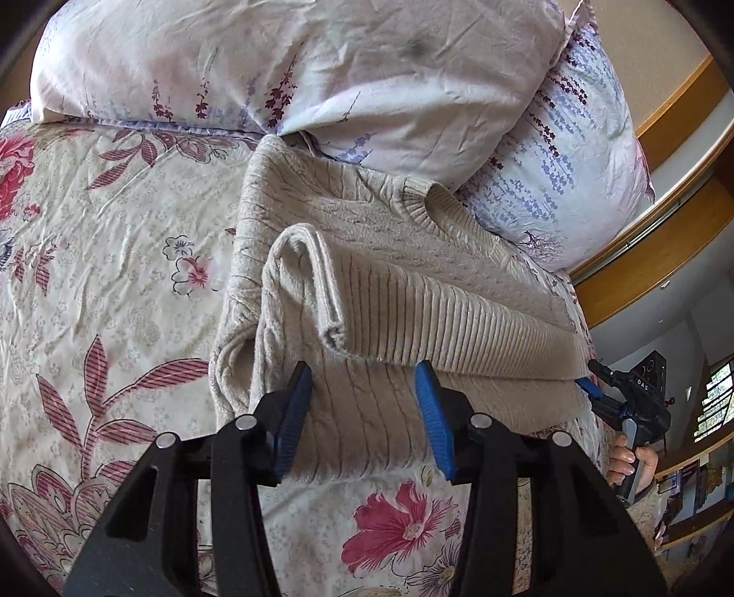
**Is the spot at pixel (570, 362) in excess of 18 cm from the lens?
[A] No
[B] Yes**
B

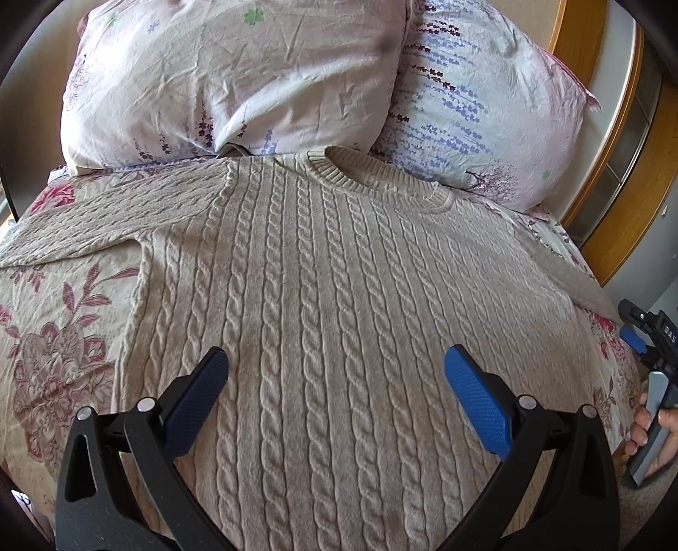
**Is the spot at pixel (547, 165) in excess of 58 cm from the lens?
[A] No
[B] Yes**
A

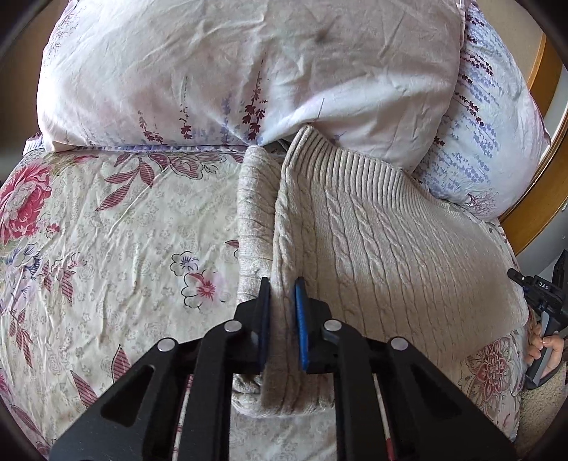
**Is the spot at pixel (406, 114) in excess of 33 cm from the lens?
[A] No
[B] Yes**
A

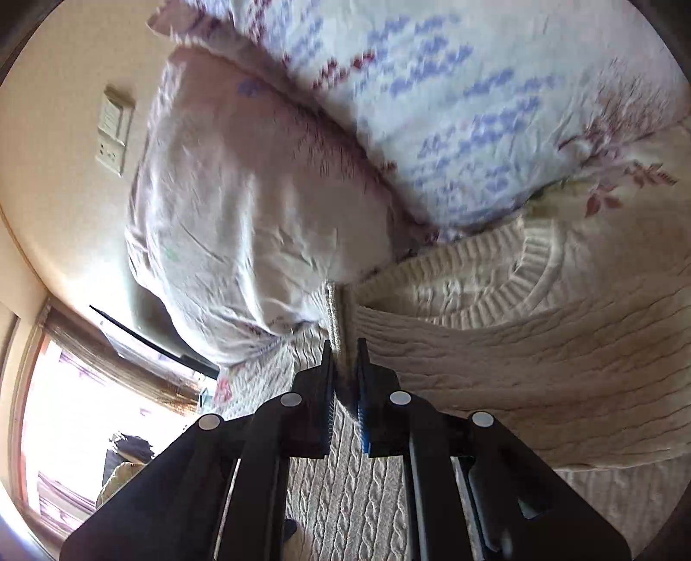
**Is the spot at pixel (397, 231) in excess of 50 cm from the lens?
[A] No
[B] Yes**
A

